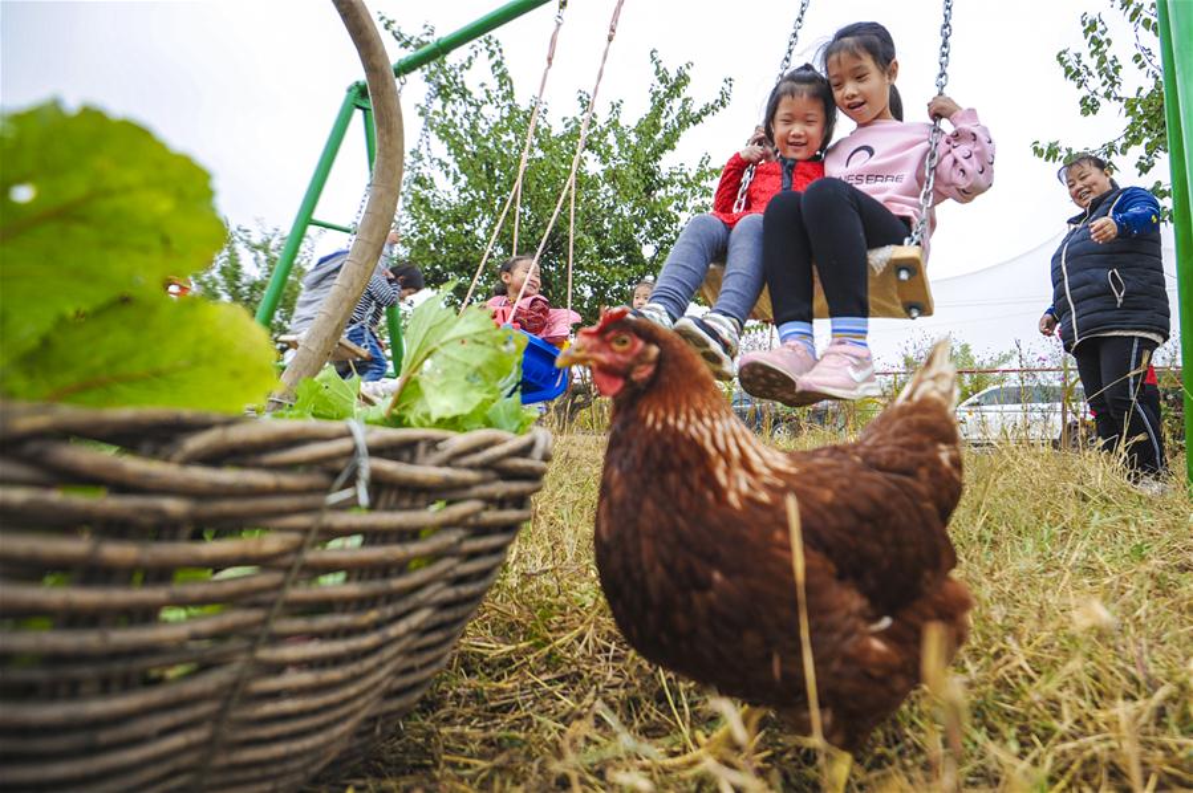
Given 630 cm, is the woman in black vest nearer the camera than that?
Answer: yes
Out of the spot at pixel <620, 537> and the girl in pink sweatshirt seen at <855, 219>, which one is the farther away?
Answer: girl in pink sweatshirt seen at <855, 219>
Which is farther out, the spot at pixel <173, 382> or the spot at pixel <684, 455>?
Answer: spot at pixel <684, 455>
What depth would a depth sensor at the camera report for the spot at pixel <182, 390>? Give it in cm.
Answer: 82.4
